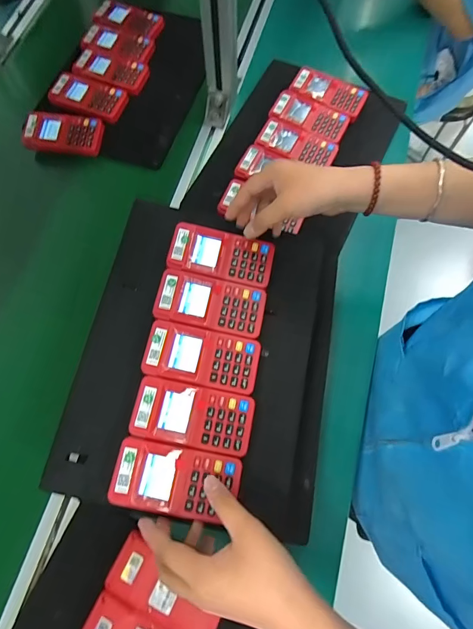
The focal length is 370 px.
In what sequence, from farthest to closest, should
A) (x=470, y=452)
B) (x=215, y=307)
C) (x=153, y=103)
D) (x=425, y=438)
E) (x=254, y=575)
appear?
(x=153, y=103) → (x=215, y=307) → (x=425, y=438) → (x=254, y=575) → (x=470, y=452)

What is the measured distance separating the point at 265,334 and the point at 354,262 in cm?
21.5

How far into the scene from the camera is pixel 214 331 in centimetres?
40.7

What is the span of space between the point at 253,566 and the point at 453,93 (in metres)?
0.99

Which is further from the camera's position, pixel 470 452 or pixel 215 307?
pixel 215 307

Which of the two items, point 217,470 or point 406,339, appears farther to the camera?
point 406,339

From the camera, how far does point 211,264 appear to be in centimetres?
42.9

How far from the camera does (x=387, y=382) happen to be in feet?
1.40

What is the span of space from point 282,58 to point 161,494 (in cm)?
70.9

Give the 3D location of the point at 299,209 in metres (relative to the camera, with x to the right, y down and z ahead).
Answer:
(0.067, -0.111, 0.388)

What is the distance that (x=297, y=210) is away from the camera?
38.8cm

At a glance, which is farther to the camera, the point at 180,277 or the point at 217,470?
the point at 180,277

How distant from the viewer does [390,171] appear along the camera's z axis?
1.166ft

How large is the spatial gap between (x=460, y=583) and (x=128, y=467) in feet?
0.95

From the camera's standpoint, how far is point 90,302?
818 mm

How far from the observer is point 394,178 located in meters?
0.35

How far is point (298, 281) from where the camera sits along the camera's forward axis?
18.09 inches

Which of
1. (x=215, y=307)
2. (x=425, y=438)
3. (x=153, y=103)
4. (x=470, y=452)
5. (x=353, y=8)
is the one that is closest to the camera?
(x=470, y=452)

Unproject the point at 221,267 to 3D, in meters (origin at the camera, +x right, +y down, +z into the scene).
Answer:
(-0.017, -0.055, 0.430)

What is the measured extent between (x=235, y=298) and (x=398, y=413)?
212 mm

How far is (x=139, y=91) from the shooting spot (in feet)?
2.02

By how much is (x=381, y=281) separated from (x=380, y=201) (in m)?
0.20

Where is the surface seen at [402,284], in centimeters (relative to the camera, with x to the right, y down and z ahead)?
(34.2, -6.1, 75.9)
